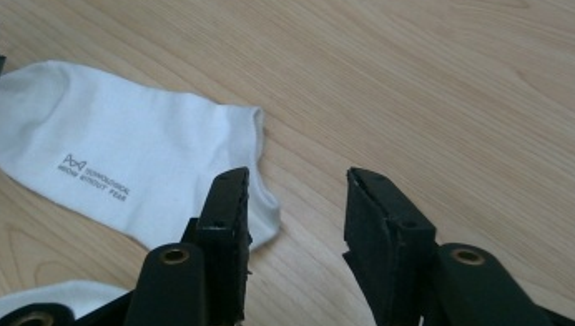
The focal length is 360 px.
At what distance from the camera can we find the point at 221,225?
0.07m

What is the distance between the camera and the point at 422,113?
0.19m

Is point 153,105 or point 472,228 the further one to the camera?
point 153,105

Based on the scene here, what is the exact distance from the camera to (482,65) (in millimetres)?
204

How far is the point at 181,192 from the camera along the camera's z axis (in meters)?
0.17

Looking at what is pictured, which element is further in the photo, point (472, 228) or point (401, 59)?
point (401, 59)

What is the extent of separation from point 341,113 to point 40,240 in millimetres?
165

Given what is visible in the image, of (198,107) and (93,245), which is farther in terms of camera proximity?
(198,107)

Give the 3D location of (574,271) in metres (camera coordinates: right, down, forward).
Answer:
(0.116, 0.044, 0.152)

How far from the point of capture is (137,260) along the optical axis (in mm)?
162

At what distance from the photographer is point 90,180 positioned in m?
0.18

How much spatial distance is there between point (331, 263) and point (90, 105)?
157 mm

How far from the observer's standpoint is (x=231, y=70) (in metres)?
0.21

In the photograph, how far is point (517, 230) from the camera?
16.1 cm

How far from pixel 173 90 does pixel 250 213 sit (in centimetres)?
9.3

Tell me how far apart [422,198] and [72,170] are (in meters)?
0.17

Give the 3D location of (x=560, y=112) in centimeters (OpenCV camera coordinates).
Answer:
(13.6, -2.5, 18.7)

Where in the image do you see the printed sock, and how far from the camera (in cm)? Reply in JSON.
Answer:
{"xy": [105, 157], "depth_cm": 18.6}
